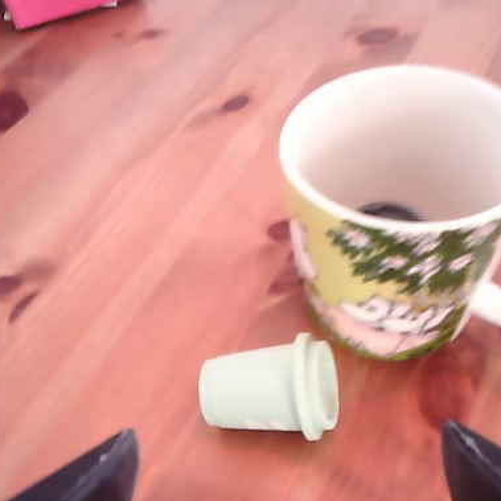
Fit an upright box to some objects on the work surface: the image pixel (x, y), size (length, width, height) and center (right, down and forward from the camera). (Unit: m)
light green plastic cup: [294, 386], [0.047, 0.029, 0.035], [0.007, 0.051, 0.201] m

